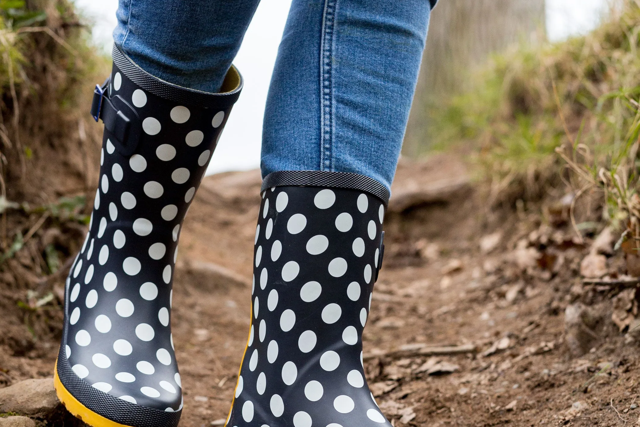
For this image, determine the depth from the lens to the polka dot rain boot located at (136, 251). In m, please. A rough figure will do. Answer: 1.06m.
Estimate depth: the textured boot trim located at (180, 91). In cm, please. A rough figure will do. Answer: 98cm.
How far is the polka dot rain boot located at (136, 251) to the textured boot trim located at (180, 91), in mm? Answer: 171mm.
